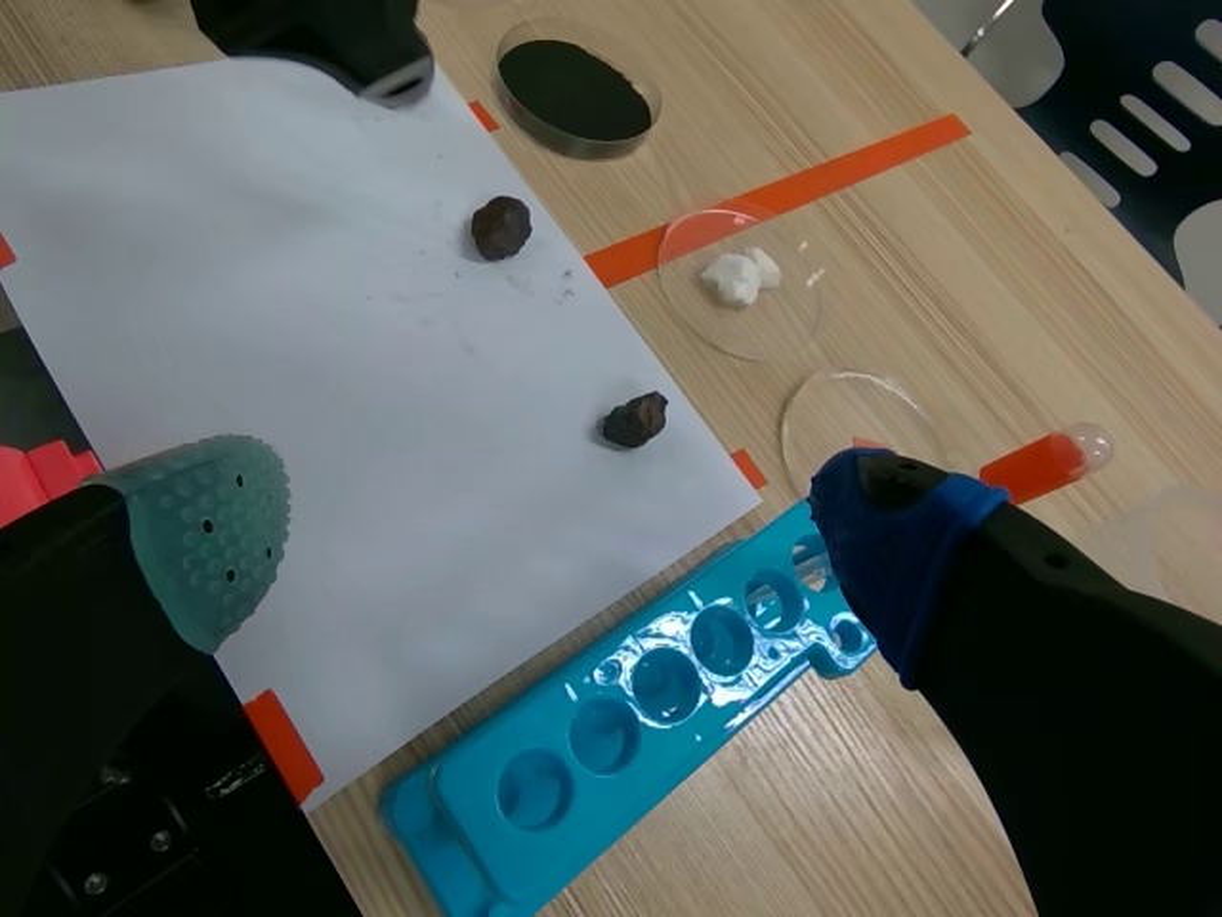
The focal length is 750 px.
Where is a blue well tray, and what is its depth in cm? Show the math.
Location: (650, 707)
Edge pixels: (584, 651), (677, 782)
Apparent size = sqrt((677 - 584)^2 + (782 - 651)^2) = 161 px
True size ≈ 5.1 cm
Distance from the camera = focal length * true size / apparent size = 750 * 5.1 / 161 = 23.8 cm
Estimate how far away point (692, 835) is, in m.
0.26
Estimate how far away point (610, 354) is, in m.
0.34
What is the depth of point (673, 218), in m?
0.38
